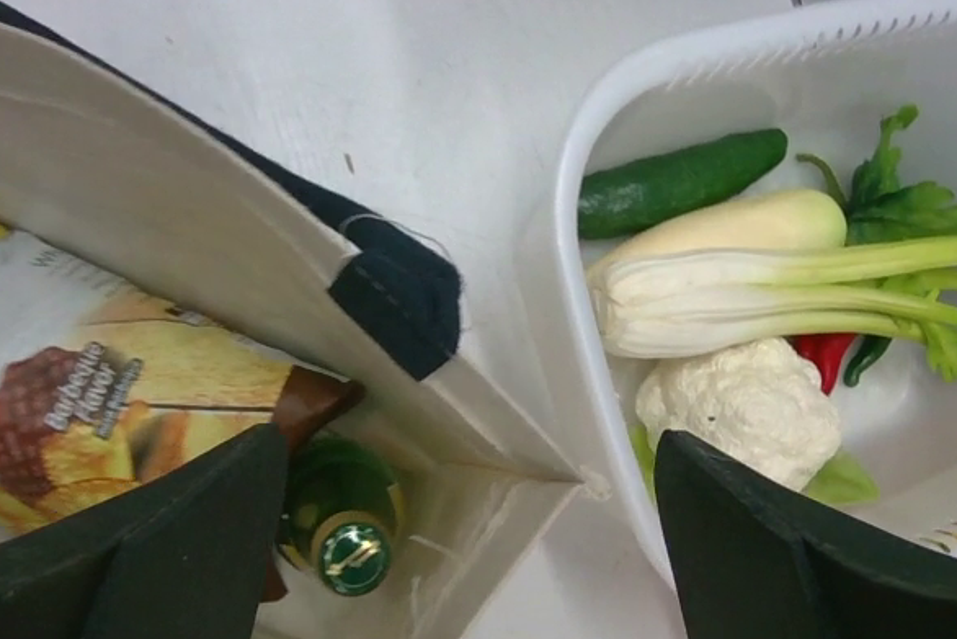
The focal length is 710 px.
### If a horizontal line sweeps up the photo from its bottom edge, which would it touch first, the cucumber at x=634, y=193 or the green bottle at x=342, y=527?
The green bottle

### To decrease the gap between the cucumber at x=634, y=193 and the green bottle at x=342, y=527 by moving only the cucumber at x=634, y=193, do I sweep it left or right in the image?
Left

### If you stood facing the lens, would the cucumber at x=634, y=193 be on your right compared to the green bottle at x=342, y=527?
No

